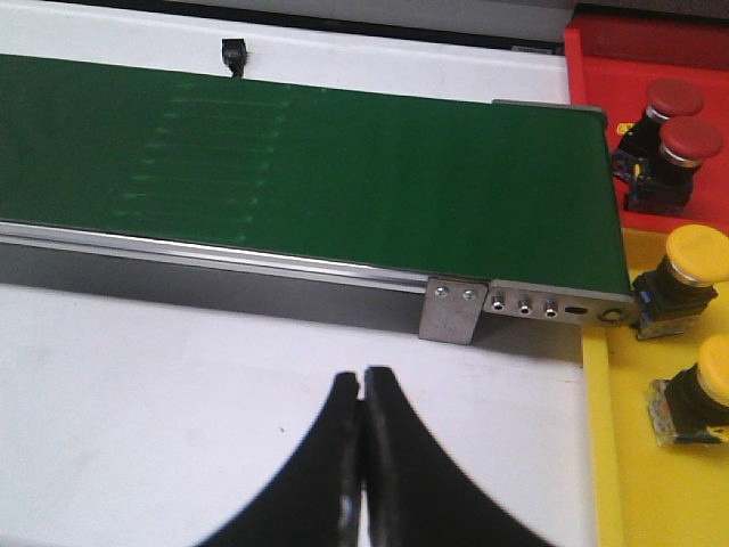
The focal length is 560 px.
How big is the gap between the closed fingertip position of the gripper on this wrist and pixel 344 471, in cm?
4.0

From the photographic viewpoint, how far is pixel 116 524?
29.3cm

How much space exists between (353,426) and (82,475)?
0.281 meters

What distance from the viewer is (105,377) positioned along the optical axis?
33.9 cm

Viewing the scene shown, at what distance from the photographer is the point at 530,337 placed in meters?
0.357

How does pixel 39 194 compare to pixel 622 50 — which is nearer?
pixel 39 194

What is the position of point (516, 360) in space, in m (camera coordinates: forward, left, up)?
(0.348, -0.092, -0.062)

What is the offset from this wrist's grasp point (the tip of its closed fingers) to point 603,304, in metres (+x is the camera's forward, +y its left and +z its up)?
(0.178, -0.123, 0.009)

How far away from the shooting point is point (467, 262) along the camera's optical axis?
0.305m

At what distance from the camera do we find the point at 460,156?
1.160ft

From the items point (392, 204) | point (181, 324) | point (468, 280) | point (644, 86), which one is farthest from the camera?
point (644, 86)

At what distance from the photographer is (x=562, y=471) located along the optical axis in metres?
0.310

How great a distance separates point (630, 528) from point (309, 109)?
0.310m

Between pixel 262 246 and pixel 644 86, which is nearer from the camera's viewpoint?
pixel 262 246

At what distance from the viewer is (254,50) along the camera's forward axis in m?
0.523

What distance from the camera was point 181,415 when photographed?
0.326 meters

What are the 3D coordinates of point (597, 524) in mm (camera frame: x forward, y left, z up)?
(271, -110, -127)

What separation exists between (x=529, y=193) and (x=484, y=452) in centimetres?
15.3

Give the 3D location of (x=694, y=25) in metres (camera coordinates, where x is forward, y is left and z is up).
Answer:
(0.482, -0.279, 0.202)

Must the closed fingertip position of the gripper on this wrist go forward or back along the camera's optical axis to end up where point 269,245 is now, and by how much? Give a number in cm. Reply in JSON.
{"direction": "forward", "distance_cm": 19.5}

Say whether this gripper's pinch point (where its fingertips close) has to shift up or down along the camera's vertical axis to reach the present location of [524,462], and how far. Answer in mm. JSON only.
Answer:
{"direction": "down", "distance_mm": 80}

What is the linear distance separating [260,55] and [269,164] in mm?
219

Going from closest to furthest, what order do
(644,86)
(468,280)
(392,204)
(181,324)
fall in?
(468,280) → (392,204) → (181,324) → (644,86)

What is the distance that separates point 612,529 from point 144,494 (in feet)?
0.782

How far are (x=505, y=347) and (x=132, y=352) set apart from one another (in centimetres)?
23.3

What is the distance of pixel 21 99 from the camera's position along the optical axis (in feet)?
1.244
